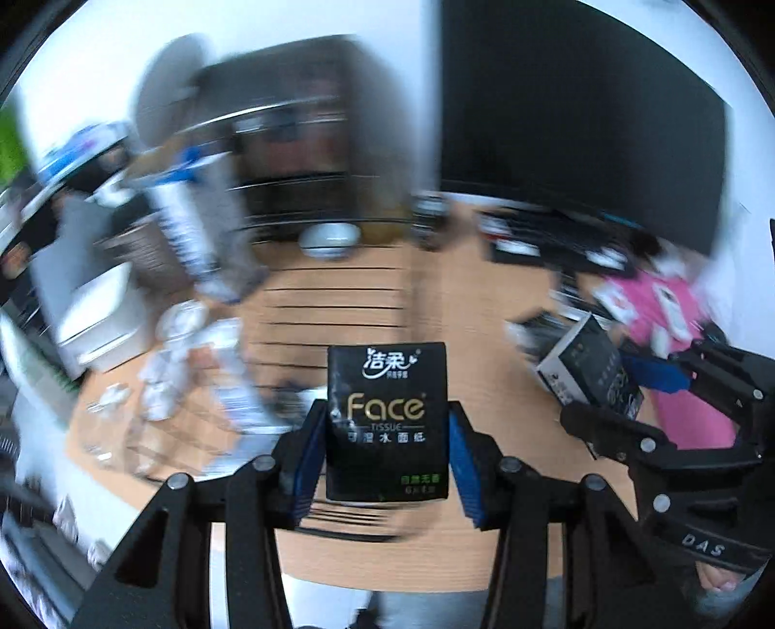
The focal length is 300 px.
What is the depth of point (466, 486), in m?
0.078
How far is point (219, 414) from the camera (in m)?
0.270
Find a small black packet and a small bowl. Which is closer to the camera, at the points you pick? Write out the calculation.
Small black packet: pixel (388, 413), depth: about 10.5 cm
Small bowl: pixel (329, 241), depth: about 40.0 cm
Compare the depths: 10.5 < 40.0
Closer: small black packet
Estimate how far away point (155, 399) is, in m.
0.263
